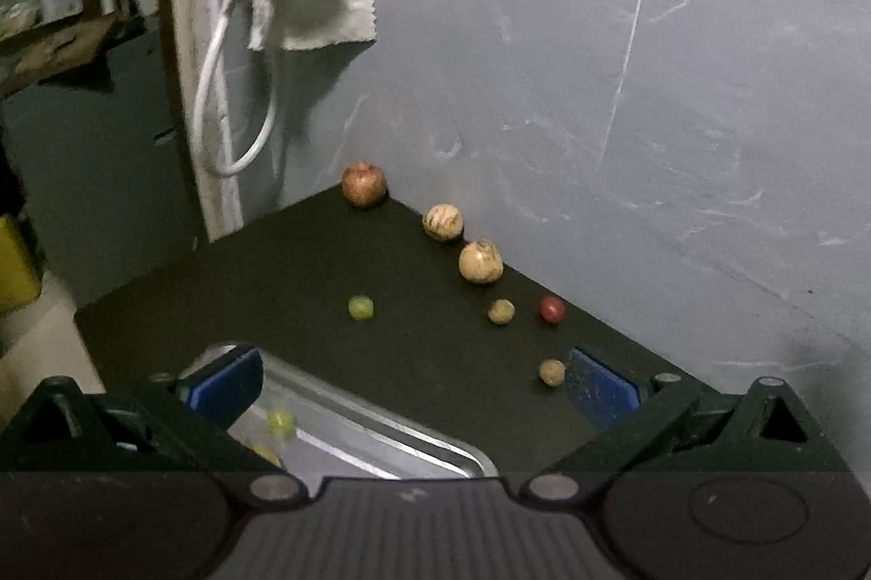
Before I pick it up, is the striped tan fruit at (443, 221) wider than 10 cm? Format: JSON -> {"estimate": false}
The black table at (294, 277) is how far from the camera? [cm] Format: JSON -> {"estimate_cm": 55.6}
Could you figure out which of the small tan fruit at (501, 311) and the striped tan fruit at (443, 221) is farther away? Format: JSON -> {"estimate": "striped tan fruit"}
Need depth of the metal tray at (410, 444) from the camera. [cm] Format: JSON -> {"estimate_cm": 39.3}
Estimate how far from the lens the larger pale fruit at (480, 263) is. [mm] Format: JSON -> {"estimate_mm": 548}
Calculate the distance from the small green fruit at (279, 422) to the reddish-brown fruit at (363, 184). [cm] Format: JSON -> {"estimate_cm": 36.1}
